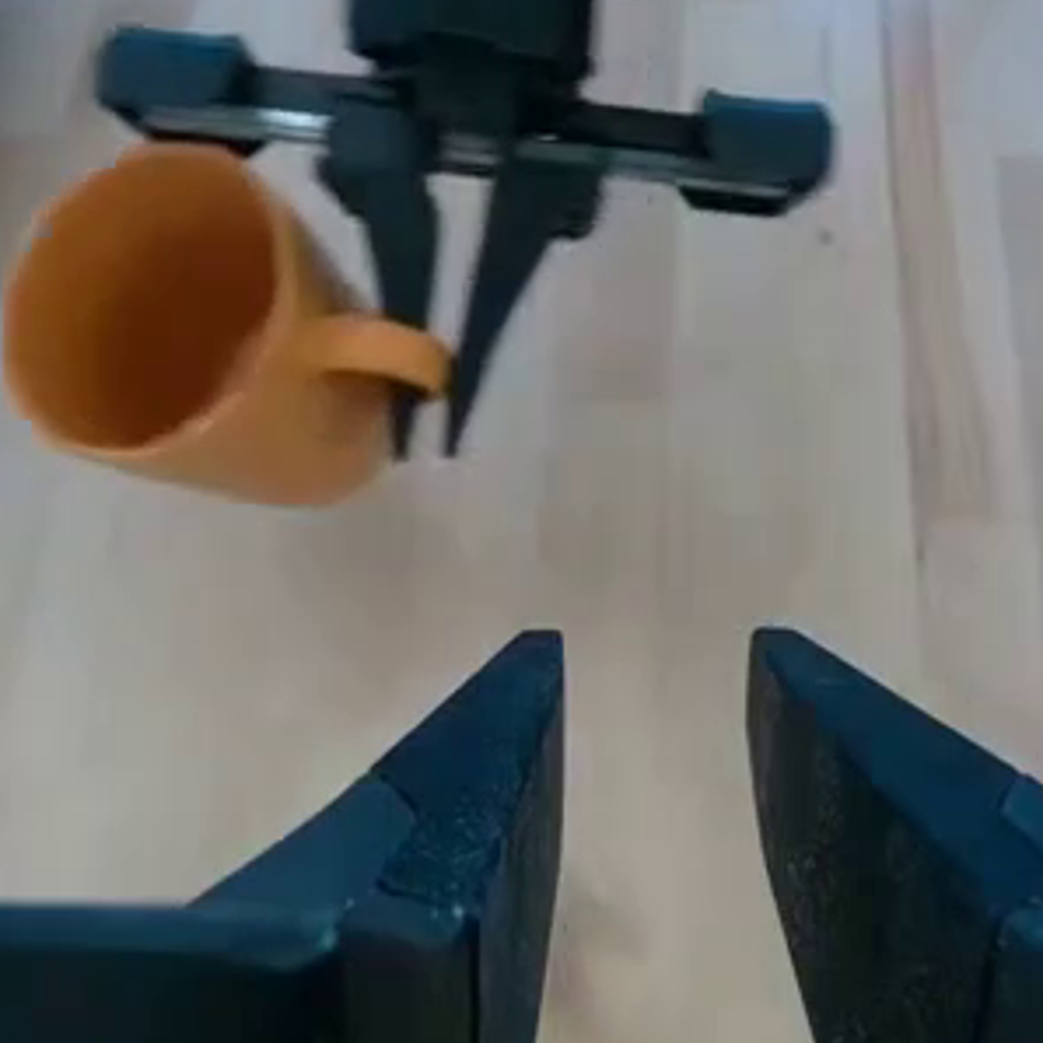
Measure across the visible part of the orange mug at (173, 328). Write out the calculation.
Actual size ≈ 11.3 cm
Opposite edges: (44, 211), (353, 491)
Size in the image = √((353 - 44)² + (491 - 211)²) = 417 px
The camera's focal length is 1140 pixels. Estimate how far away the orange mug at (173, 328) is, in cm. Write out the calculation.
Distance from the camera = focal length × actual size / size in the image = 1140 × 11.3 / 417 = 30.9 cm
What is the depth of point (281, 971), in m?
0.04
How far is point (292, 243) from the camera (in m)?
0.29
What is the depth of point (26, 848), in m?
0.38
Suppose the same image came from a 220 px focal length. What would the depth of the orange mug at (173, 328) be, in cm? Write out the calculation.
Distance from the camera = focal length × actual size / size in the image = 220 × 11.3 / 417 = 6.0 cm
